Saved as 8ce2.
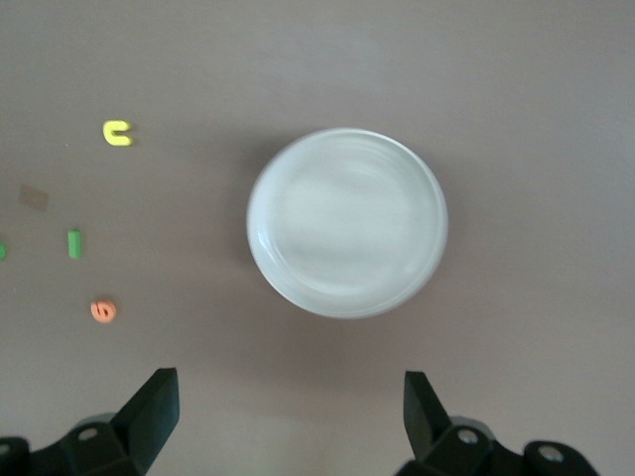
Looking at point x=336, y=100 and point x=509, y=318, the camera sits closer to point x=336, y=100.
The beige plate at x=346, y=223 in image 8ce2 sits 407 millimeters from the camera.
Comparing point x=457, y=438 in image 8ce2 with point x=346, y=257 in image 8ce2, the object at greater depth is point x=346, y=257 in image 8ce2.
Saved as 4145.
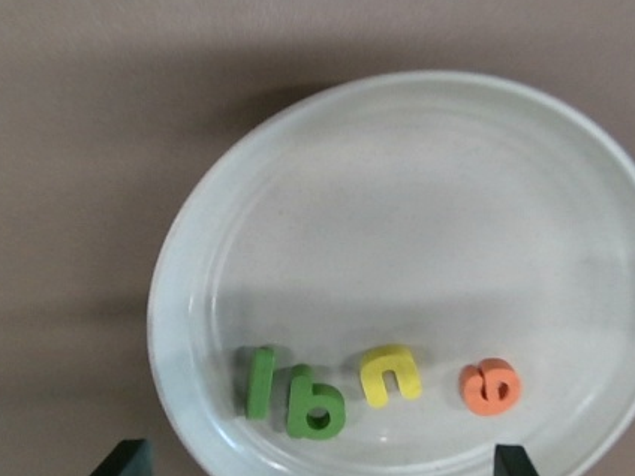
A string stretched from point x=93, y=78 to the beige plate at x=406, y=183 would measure 117 millimeters.
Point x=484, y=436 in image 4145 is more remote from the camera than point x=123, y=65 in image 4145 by 46 millimeters.
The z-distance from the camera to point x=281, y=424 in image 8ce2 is 499 millimeters.
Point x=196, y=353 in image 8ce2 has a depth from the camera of 469 millimeters.
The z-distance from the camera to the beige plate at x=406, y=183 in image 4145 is 217 millimeters.
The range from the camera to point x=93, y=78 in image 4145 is 209 millimeters.
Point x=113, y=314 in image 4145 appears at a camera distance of 239 millimeters.
